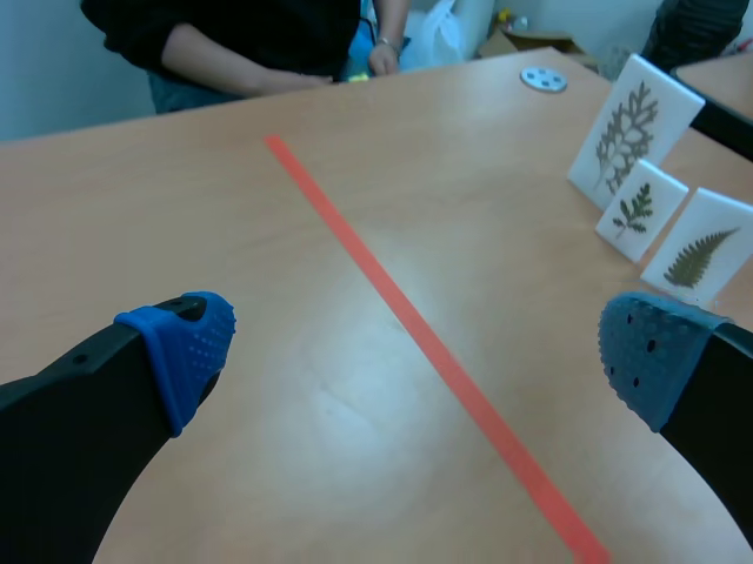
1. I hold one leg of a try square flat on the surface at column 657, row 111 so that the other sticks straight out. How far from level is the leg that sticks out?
6 degrees
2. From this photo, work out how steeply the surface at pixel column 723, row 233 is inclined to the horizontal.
90 degrees
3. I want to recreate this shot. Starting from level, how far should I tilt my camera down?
48 degrees
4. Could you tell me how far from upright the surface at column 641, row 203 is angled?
1 degree
